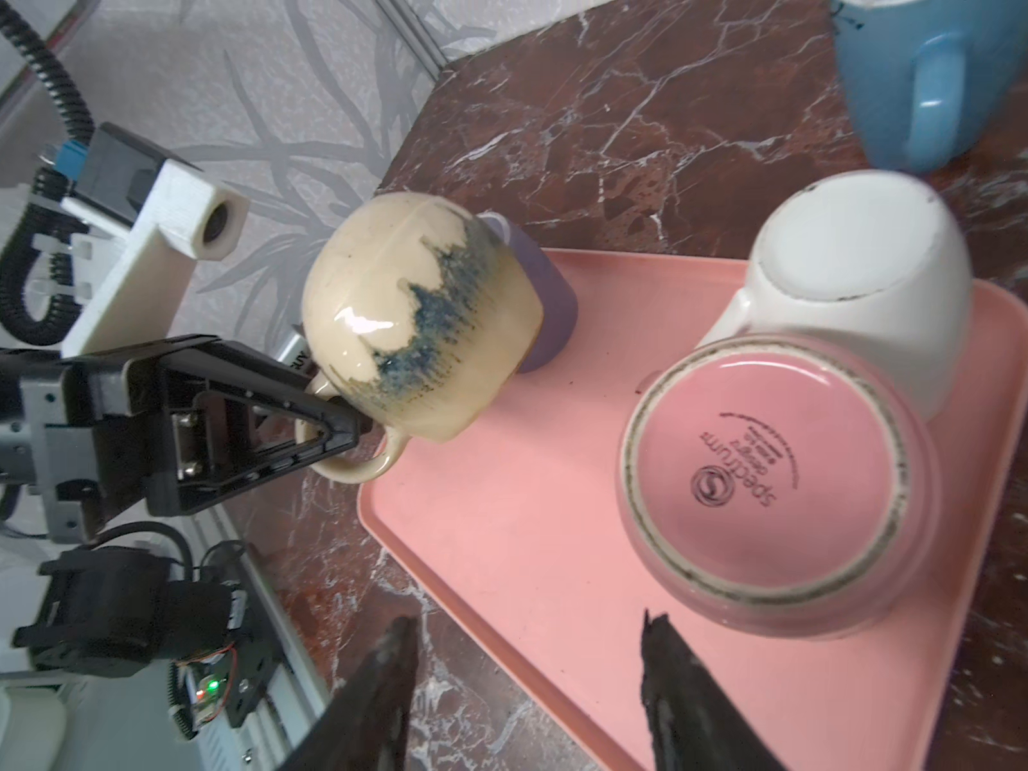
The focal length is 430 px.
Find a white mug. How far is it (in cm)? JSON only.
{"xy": [858, 274], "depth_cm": 14.2}
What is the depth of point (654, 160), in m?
0.36
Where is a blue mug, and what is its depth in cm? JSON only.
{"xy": [931, 60], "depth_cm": 17.4}
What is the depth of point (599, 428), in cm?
29.3
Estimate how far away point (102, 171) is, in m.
0.17
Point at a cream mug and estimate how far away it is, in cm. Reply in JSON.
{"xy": [421, 303], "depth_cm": 17.6}
